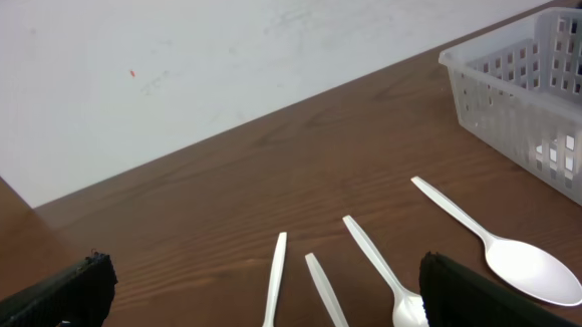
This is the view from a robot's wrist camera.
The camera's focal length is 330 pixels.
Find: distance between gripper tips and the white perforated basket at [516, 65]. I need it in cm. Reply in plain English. Straight-line range from the fingertips to the white perforated basket at [516, 65]: 39.9 cm.
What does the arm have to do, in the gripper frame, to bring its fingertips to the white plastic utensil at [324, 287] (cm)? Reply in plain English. Using the gripper's own axes, the move from the fingertips to the white plastic utensil at [324, 287] is 5.2 cm to the right, 14.8 cm down and 12.7 cm forward.
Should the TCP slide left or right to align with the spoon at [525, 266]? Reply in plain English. From the hand's current position, the spoon at [525, 266] is to the right.
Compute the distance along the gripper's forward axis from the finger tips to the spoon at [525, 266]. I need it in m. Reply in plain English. Measured along the approach axis, the fingertips are short of the spoon at [525, 266] by 0.095 m.
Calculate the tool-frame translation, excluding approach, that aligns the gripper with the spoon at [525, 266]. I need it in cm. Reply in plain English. The sideways and vertical offset from the gripper's axis to the spoon at [525, 266] is 18.0 cm to the right and 9.2 cm down.
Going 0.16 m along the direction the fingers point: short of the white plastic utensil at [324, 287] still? Nope.
